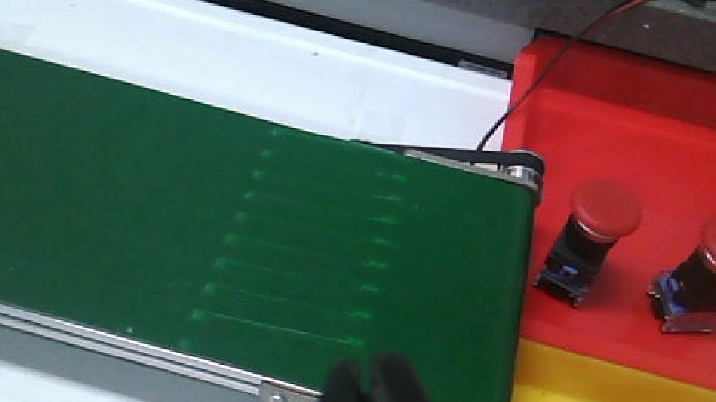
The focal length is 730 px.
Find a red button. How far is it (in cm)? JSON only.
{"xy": [605, 205], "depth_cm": 38.9}
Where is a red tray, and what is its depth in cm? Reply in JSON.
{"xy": [605, 119], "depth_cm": 53.9}
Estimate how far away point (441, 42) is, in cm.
55.7
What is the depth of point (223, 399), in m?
0.381
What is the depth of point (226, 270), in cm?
35.1
